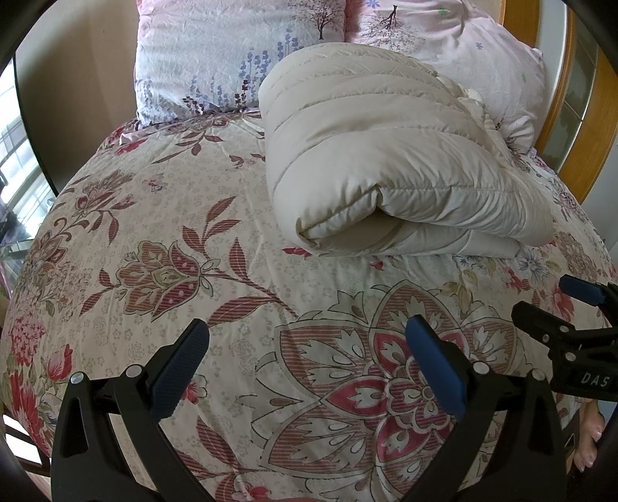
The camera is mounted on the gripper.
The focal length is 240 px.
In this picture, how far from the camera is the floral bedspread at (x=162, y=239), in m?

0.174

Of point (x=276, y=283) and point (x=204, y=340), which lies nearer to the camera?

point (x=204, y=340)

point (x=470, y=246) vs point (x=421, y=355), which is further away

point (x=470, y=246)

